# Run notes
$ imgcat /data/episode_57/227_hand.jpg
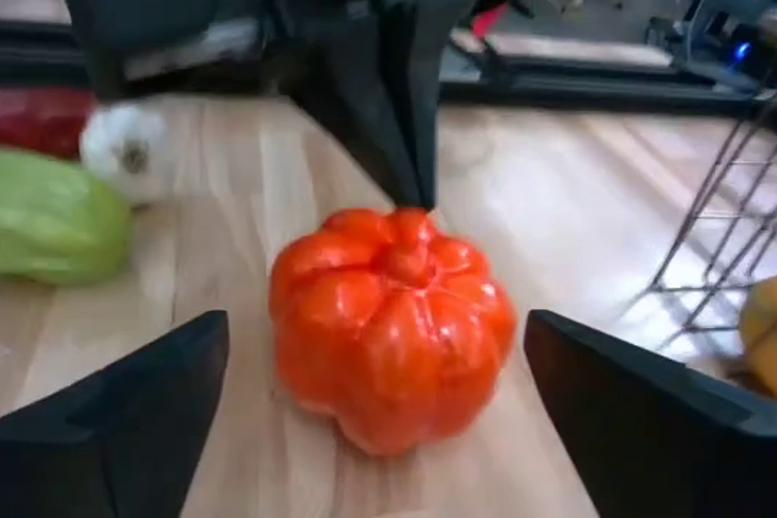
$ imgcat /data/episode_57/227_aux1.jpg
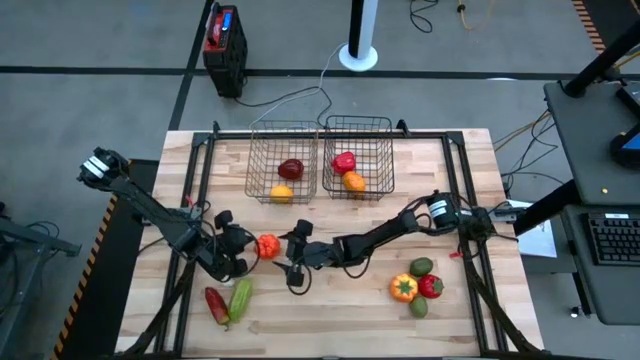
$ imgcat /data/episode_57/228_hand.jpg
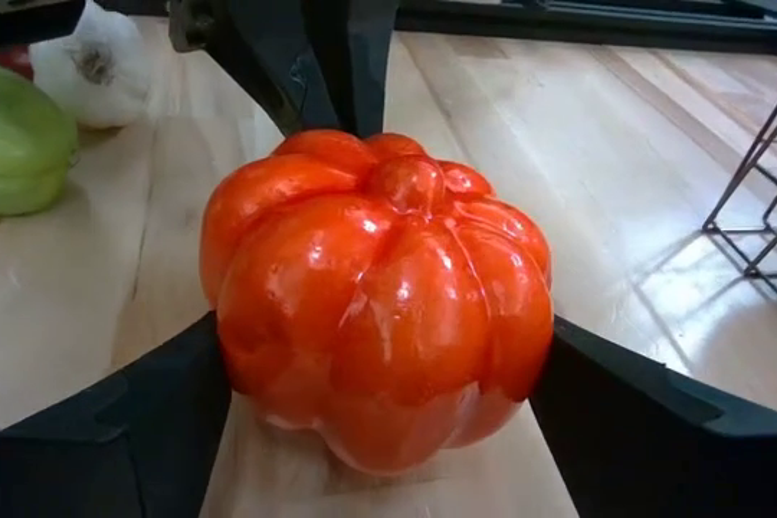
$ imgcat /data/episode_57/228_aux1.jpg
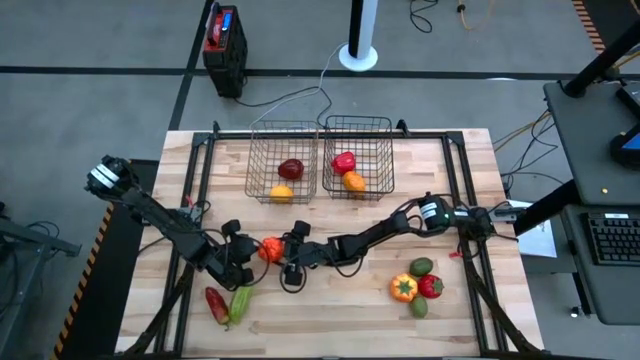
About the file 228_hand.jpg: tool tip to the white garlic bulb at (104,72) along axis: 9 centimetres.
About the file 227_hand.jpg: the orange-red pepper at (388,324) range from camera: 13 centimetres.
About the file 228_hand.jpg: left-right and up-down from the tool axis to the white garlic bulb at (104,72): Left 10 centimetres, then up 6 centimetres.
